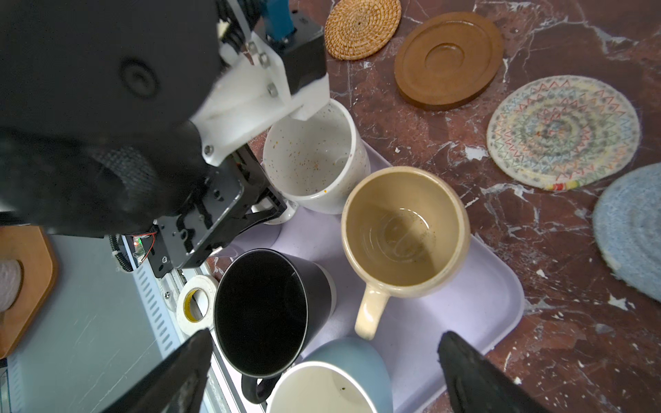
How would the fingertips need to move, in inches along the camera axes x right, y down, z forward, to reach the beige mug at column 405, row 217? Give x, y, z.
[3.3, -1.7, 5.6]
